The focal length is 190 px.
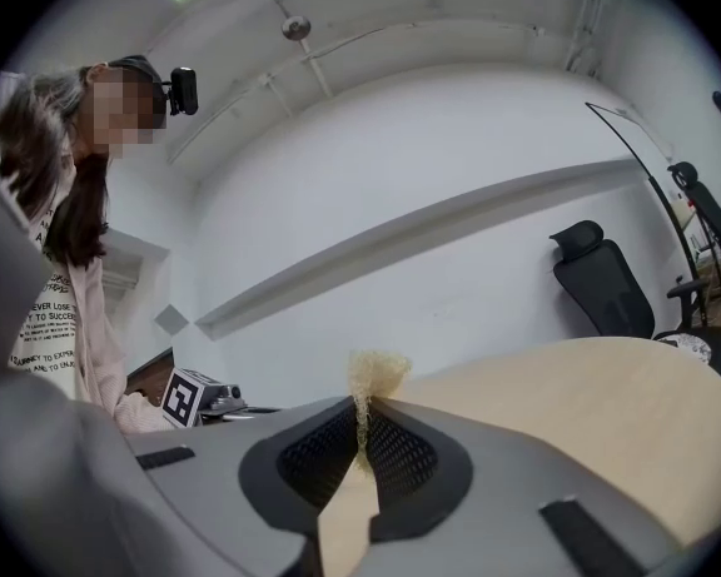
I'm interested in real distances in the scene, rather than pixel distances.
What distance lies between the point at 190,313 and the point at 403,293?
154.7 centimetres

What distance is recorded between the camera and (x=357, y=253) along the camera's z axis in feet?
3.377

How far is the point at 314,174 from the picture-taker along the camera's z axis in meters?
1.091

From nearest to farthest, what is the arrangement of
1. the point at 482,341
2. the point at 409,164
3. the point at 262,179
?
the point at 482,341
the point at 409,164
the point at 262,179

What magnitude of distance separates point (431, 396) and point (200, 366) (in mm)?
1494

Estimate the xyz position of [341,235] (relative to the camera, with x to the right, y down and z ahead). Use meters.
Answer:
(-0.096, -0.262, 0.926)

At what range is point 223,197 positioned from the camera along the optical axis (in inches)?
53.51

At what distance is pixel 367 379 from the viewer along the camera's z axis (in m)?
0.101

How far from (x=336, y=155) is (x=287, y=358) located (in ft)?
4.217

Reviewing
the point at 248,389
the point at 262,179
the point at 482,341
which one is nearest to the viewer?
the point at 482,341

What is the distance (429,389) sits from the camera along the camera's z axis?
1.985ft

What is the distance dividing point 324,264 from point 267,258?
0.343m

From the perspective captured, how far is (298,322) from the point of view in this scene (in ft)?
3.440

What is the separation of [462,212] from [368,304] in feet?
2.356

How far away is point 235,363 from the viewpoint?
1.114 m

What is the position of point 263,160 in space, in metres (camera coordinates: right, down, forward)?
(-0.791, -1.053, 1.311)

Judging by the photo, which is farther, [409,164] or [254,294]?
[254,294]

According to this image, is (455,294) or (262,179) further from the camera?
(262,179)

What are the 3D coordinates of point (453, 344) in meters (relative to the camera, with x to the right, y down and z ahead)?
(0.447, 0.267, 0.827)

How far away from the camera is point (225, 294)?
108.1 centimetres

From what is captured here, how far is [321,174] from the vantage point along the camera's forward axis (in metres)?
1.074

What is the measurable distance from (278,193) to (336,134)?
58.4cm

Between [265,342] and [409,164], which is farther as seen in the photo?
[265,342]
